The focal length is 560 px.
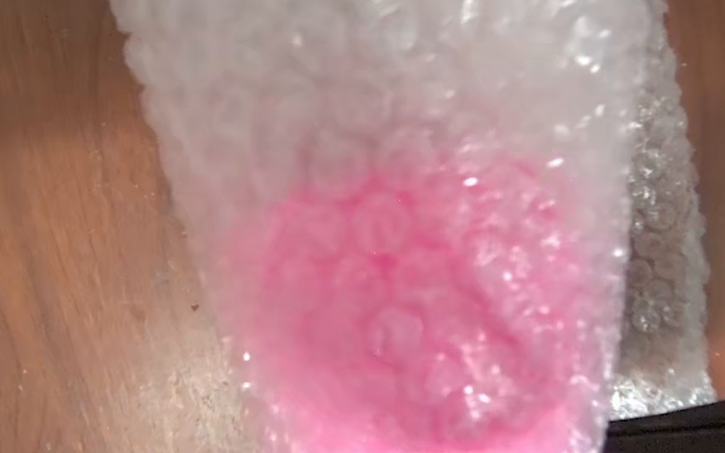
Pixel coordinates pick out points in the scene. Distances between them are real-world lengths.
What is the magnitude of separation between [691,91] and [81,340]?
0.727 feet

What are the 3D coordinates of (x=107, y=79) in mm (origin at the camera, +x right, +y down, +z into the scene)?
(-73, -40, 156)

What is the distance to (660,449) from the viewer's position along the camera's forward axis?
16.4cm

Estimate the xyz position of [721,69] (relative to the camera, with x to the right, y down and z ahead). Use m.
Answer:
(0.130, -0.054, 0.199)

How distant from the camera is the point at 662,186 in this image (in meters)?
0.206

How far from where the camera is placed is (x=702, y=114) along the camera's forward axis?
202 mm

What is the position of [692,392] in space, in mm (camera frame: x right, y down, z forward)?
(134, 62, 234)

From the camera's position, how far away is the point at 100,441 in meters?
0.187

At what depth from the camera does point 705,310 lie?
225 millimetres

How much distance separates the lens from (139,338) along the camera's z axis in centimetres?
18.0

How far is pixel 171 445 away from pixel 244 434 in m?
0.024

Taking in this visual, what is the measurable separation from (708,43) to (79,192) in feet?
0.706

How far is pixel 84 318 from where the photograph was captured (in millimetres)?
174

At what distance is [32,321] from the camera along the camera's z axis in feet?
0.561

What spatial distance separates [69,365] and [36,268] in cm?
3.1

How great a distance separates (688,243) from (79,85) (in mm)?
218

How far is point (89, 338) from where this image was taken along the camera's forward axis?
176mm
